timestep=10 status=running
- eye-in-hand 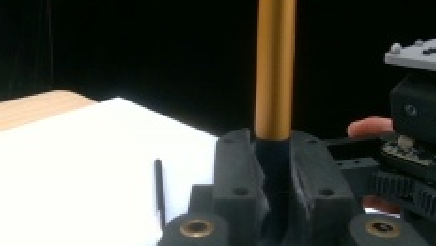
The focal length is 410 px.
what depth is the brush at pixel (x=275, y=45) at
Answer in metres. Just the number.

0.09

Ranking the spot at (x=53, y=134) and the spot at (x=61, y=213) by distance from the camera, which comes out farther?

spot at (x=53, y=134)

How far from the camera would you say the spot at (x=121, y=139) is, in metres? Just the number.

0.49

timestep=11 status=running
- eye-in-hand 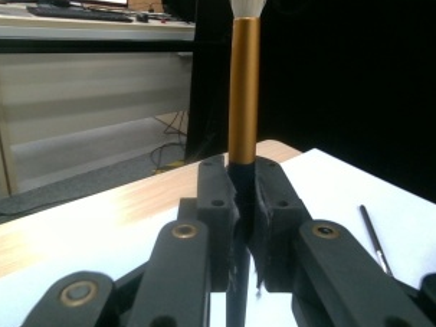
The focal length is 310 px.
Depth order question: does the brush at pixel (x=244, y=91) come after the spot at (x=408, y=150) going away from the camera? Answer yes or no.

No

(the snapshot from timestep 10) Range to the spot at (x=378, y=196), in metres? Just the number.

0.23

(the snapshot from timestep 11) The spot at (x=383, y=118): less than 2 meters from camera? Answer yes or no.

Yes

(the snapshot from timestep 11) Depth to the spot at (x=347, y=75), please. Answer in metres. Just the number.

1.19

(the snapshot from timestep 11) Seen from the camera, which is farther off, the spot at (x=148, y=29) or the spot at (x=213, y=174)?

spot at (x=148, y=29)

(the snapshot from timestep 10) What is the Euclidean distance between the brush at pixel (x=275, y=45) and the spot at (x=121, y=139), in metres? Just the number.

0.42

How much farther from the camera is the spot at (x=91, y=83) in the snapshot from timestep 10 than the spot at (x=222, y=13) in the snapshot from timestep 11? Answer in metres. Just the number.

0.20

